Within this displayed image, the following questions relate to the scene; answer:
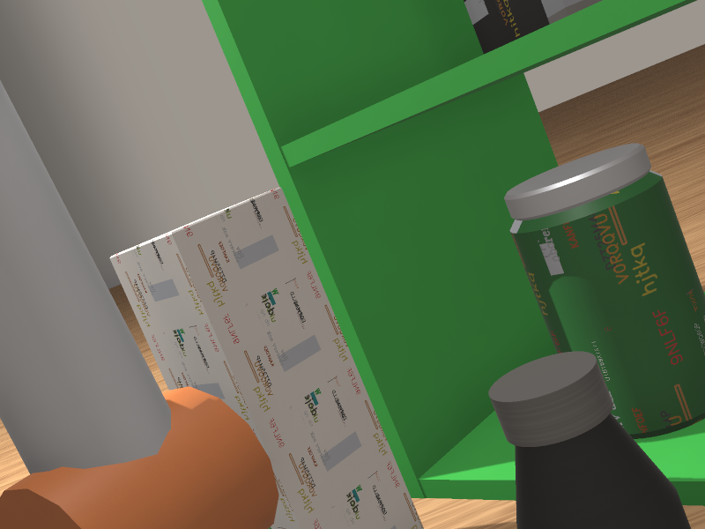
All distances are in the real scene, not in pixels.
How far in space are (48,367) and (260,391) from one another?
101mm

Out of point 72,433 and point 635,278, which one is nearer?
point 72,433

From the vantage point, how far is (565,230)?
0.433 m

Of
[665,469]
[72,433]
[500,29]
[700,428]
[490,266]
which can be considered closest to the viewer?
[72,433]

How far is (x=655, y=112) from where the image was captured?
223.7 centimetres

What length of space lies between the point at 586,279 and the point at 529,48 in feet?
0.424

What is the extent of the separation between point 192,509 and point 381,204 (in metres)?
0.254

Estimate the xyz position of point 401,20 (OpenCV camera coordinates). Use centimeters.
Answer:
(3.4, -16.8, 58.8)

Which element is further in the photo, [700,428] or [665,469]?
[700,428]

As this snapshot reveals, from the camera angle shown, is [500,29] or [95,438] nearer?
[95,438]

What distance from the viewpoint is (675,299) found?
43.5cm

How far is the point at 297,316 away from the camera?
16.55 inches

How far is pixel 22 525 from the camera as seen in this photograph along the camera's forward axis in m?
0.340

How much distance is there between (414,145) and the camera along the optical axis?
0.574 meters

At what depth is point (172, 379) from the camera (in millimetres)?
437

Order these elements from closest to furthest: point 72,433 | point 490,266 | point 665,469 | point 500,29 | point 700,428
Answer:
1. point 72,433
2. point 665,469
3. point 700,428
4. point 500,29
5. point 490,266

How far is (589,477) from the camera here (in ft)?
0.707

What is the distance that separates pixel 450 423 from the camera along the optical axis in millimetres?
549

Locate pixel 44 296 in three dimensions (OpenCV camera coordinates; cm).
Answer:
(-12.2, 1.3, 33.9)

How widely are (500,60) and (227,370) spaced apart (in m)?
0.187

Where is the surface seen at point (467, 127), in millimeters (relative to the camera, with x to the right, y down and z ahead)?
(83, -99, 616)

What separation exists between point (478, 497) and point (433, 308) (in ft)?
0.414

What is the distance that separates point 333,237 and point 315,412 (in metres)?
0.127
